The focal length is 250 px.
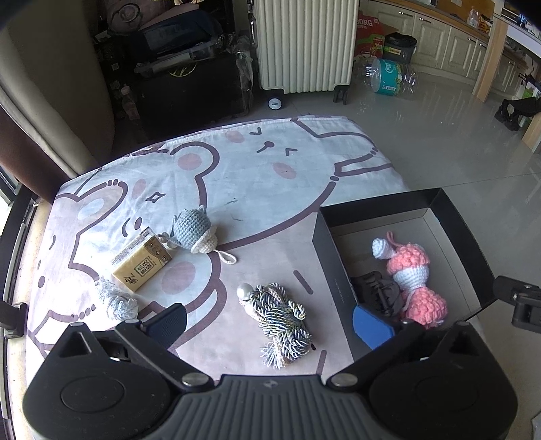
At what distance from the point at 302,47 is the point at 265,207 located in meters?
0.679

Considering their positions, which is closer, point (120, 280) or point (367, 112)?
point (120, 280)

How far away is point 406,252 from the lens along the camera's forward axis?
0.866 ft

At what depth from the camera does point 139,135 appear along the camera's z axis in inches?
28.26

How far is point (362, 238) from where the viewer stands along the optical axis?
332 mm

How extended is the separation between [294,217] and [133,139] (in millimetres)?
724

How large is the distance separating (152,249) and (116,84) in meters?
0.967

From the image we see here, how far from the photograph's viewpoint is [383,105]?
2.820ft

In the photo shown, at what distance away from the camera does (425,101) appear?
3.029ft

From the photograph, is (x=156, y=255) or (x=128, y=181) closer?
(x=156, y=255)

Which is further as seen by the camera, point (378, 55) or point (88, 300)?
point (378, 55)

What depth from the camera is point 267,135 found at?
459mm

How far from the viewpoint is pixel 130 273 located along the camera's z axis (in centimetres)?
28.2

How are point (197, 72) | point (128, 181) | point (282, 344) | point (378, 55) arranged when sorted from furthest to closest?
point (378, 55) → point (197, 72) → point (128, 181) → point (282, 344)

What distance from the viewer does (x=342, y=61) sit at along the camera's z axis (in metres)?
0.700

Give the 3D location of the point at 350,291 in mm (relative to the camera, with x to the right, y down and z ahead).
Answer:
(77, 42, 232)

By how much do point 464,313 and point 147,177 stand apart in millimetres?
569

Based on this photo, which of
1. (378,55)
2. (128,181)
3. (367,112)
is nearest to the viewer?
(128,181)

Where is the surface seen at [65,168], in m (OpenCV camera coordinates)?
(-0.466, -0.180, 0.414)

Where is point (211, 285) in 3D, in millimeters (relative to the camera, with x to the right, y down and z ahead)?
(-73, 47, 307)

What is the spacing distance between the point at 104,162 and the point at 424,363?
83.5 cm

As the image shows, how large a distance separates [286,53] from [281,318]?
827mm

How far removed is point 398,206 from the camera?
0.312m
